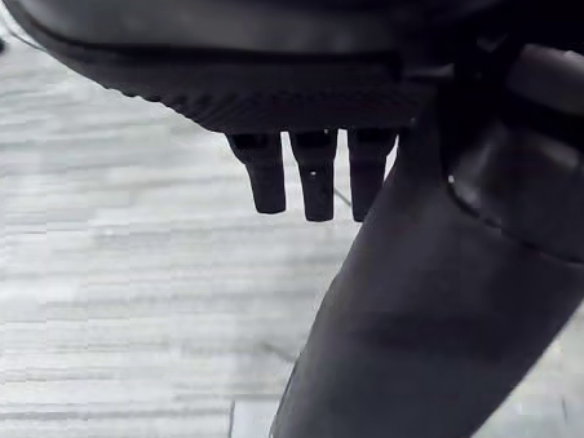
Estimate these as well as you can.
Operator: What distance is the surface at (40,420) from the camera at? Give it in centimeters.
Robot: Approximately 64.1 centimeters.
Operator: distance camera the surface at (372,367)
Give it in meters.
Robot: Approximately 0.083 meters.
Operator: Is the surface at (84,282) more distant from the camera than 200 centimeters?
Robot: Nope.
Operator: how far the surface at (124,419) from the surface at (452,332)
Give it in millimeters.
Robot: Approximately 663 millimeters.
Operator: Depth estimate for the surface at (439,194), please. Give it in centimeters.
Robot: Approximately 5.9 centimeters.
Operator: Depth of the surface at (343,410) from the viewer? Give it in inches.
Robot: Approximately 3.8 inches.
